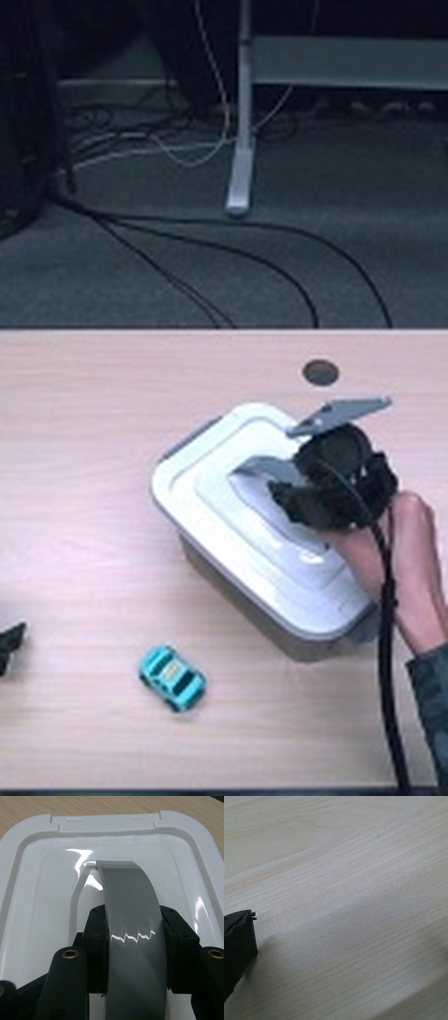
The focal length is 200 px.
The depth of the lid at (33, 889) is 20 cm.
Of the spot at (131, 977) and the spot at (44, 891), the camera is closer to the spot at (131, 977).
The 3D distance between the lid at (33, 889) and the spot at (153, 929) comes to 15 cm.
